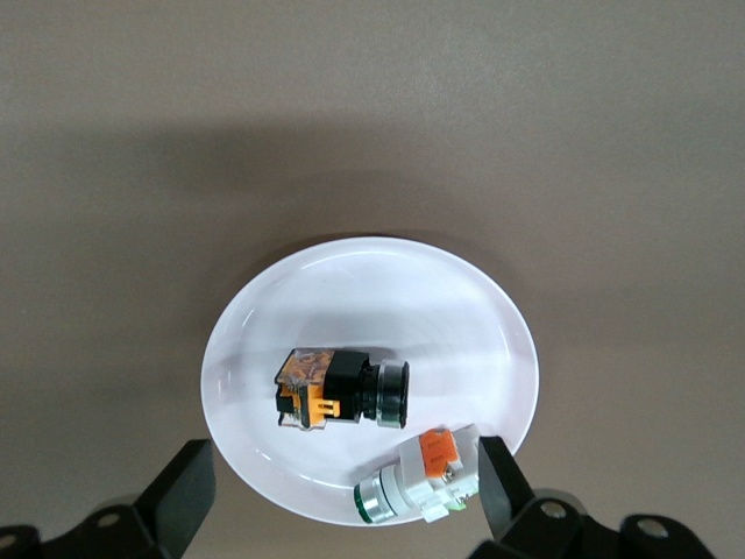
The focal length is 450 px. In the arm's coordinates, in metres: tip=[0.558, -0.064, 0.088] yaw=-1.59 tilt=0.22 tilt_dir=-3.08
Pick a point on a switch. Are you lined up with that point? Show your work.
Switch: at (338, 390)
Going straight down, the gripper lands at: (350, 334)
Gap right in the image ≈ -0.006 m
Gap up in the image ≈ -0.013 m
Image right, in the arm's axes = (cos(yaw), sin(yaw)) = (cos(-1.59), sin(-1.59)) = (-0.019, -1.000)
Image up, in the arm's axes = (-sin(yaw), cos(yaw)) = (1.000, -0.019)
Move = gap right · image right + gap up · image up = -0.006 · (-0.019, -1.000) + (-0.013) · (1.000, -0.019) = (-0.013, 0.006) m
Goal = tip + move = (0.558, -0.064) + (-0.013, 0.006) = (0.545, -0.058) m
Distance to move = √((-0.013)² + 0.006²) = 0.014 m
Lined up (within 0.02 m)? 0.014 < 0.02, so yes
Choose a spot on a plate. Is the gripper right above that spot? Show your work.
Plate: at (373, 291)
Going straight down, the gripper lands at: (350, 334)
Gap right in the image ≈ 0.013 m
Gap up in the image ≈ 0.025 m
Image right, in the arm's axes = (cos(yaw), sin(yaw)) = (cos(-1.59), sin(-1.59)) = (-0.019, -1.000)
Image up, in the arm's axes = (-sin(yaw), cos(yaw)) = (1.000, -0.019)
Move = gap right · image right + gap up · image up = 0.013 · (-0.019, -1.000) + 0.025 · (1.000, -0.019) = (0.025, -0.013) m
Goal = tip + move = (0.558, -0.064) + (0.025, -0.013) = (0.583, -0.077) m
Distance to move = √(0.025² + (-0.013)²) = 0.028 m
Lined up (within 0.02 m)? 0.028 ≥ 0.02, so no
